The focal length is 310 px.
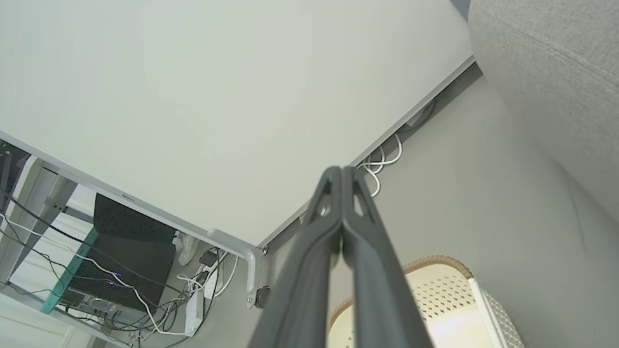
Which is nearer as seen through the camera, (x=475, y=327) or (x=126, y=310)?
(x=475, y=327)

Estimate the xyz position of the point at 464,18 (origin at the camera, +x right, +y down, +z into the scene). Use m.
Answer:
(0.348, -0.350, 0.647)

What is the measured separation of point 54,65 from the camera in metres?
0.70

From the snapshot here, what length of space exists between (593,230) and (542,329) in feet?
0.54

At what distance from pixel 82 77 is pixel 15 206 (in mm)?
618

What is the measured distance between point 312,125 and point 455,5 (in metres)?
0.43

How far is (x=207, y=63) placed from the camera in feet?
2.31

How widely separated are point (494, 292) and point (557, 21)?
1.405ft

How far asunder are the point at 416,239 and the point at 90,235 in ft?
5.40

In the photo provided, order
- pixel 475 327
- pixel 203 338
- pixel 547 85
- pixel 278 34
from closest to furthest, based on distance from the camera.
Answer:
1. pixel 547 85
2. pixel 475 327
3. pixel 278 34
4. pixel 203 338

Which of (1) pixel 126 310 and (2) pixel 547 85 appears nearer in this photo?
(2) pixel 547 85

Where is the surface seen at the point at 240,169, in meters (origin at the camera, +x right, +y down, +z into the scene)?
(-0.190, -0.012, 0.891)

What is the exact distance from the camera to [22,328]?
2.21 metres

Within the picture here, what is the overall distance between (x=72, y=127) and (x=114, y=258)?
45.58 inches

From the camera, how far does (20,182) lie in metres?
0.97

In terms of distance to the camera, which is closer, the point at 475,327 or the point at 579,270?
the point at 579,270

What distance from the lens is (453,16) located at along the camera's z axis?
0.65 m

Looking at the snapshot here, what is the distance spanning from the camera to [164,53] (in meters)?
0.69

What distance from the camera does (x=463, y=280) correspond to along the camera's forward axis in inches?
17.16

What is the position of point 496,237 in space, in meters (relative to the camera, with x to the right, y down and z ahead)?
(0.334, 0.114, 0.526)

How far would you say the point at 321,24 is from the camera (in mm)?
655

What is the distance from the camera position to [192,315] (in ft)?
4.46

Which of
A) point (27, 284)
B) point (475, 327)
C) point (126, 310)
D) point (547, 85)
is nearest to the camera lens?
point (547, 85)
